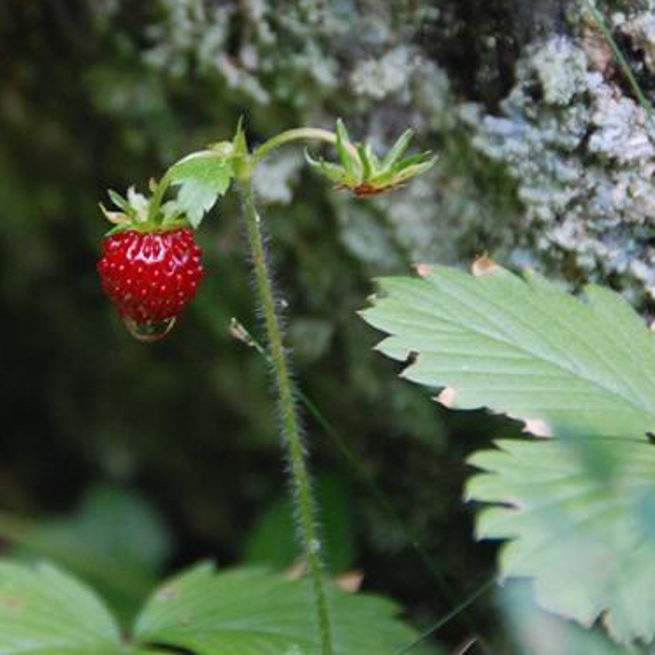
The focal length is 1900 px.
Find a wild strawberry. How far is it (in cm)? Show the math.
Pixel: (150, 278)
Edges: (141, 339), (158, 230)
Apparent span = sqrt((158 - 141)^2 + (339 - 230)^2) = 110 px
Real span ≈ 1.1 cm
Distance = focal length * real span / apparent span = 1900 * 1.1 / 110 = 19.0 cm
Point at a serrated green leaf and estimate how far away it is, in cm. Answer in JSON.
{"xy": [547, 355], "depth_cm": 20.1}
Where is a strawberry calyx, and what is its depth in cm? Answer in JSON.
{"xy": [143, 213], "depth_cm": 19.7}
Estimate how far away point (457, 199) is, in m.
0.231
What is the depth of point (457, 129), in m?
0.227
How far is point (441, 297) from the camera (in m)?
0.206
